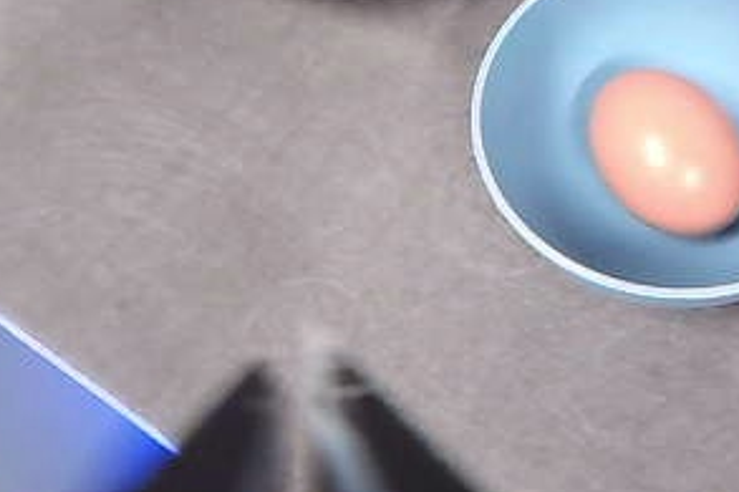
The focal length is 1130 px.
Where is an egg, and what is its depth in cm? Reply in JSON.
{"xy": [672, 147], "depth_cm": 35.6}
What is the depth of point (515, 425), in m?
0.363
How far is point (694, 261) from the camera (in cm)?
35.6
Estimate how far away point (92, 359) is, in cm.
40.9
